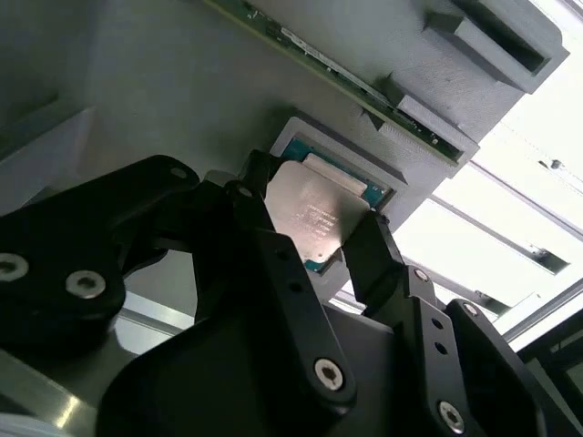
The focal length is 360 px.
The camera's distance to pixel <301, 41> comes out to 0.12m.
The direct distance between pixel <240, 42> and pixel <301, 41> works out to 0.02m.
When pixel <434, 301> and pixel <240, 42> are compared by camera distance, the farther is pixel <240, 42>.
Pixel <459, 165> lies at a distance from pixel <434, 301> of about 0.05m.
Seen from the camera, pixel <136, 356> lies at a depth of 0.06m.
The estimated distance from pixel <504, 136> to pixel <271, 287> is 0.14m.
Measured from the camera, pixel <504, 136> is 0.16m away.
